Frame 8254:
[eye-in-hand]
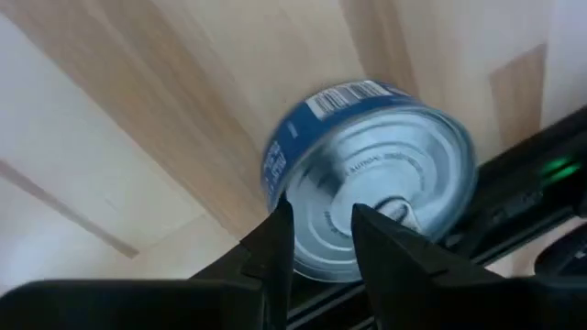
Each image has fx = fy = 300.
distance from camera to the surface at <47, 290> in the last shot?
Seen from the camera, the surface at <47, 290> in the last shot lies at a depth of 0.035 metres.
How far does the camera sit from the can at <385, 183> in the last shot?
The z-distance from the camera to the can at <385, 183> in the last shot is 0.121 metres.
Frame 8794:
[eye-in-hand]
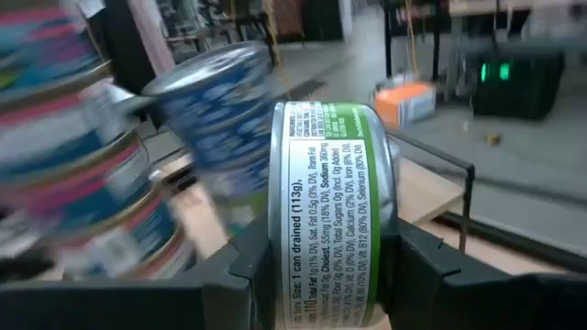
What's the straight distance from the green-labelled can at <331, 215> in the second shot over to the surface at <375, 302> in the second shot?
The estimated distance from the surface at <375, 302> in the second shot to the green-labelled can at <331, 215> in the second shot is 0.030 metres.
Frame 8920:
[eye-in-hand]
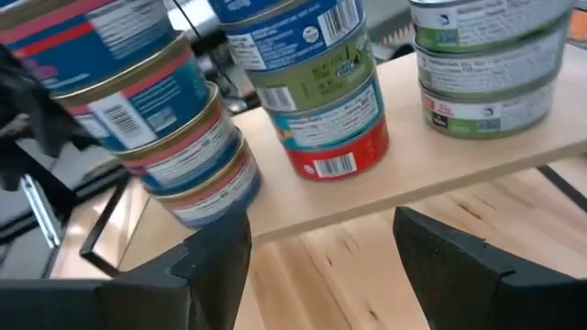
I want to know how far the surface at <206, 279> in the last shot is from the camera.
The distance from the camera to the surface at <206, 279> in the last shot comes out to 0.068 metres.
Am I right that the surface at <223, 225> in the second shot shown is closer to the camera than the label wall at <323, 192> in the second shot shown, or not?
no
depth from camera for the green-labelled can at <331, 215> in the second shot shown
The z-distance from the camera to the green-labelled can at <331, 215> in the second shot shown is 0.080 metres.
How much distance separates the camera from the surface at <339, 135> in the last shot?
The surface at <339, 135> in the last shot lies at roughly 0.197 metres from the camera.
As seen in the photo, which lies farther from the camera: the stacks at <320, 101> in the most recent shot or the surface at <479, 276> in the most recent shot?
Between the stacks at <320, 101> in the most recent shot and the surface at <479, 276> in the most recent shot, the greater distance from the camera belongs to the stacks at <320, 101> in the most recent shot.
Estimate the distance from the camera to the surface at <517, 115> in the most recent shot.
The z-distance from the camera to the surface at <517, 115> in the most recent shot is 0.188 metres.
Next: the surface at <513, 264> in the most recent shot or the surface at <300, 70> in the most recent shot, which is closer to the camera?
Looking at the surface at <513, 264> in the most recent shot and the surface at <300, 70> in the most recent shot, the camera sits closer to the surface at <513, 264> in the most recent shot.
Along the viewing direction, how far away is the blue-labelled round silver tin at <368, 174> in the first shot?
The blue-labelled round silver tin at <368, 174> in the first shot has a depth from the camera of 0.116 metres.
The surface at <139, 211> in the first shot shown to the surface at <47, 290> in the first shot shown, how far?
The 3D distance between the surface at <139, 211> in the first shot shown and the surface at <47, 290> in the first shot shown comes to 0.094 metres.
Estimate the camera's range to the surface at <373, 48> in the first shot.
The surface at <373, 48> in the first shot has a depth from the camera of 0.111 metres.
